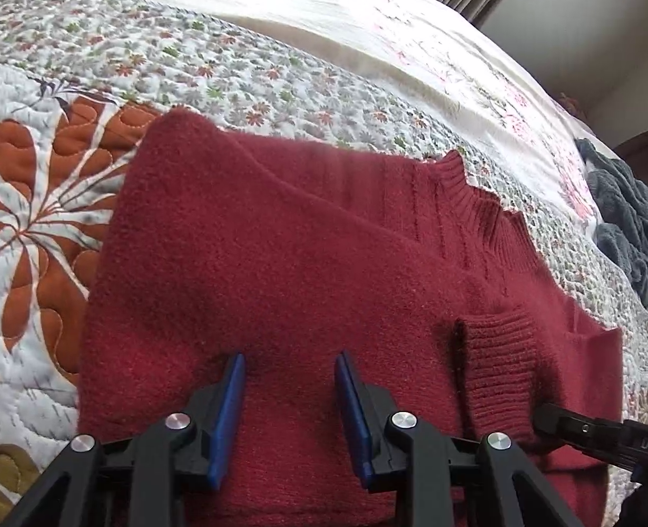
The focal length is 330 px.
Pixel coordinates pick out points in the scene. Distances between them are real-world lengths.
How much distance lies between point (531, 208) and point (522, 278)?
0.508ft

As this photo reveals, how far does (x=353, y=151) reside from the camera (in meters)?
0.208

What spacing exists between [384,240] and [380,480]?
0.414ft

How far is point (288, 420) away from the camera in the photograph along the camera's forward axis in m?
0.113

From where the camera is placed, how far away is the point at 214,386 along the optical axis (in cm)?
9.0

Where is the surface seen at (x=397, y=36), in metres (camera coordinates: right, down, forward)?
(0.127, -0.359, 0.414)

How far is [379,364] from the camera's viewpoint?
138 mm

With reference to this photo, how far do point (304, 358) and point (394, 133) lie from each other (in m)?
0.210

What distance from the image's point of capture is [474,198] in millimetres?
271

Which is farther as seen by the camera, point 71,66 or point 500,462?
point 71,66

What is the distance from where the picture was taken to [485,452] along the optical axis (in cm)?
6.4

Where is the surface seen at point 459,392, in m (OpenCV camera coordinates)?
(0.073, 0.066, 0.150)

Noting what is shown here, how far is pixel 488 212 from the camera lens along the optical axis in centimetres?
26.0

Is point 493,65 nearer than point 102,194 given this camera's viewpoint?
No

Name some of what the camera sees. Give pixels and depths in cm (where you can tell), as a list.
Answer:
- cuff (494, 370): 15.5 cm
- dark grey fluffy garment (631, 223)
- dark red knit sweater (289, 245): 14.3 cm

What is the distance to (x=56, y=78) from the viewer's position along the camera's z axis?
12.5 centimetres

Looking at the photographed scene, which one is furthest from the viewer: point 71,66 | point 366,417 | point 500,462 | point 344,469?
point 71,66

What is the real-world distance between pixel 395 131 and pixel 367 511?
0.270m
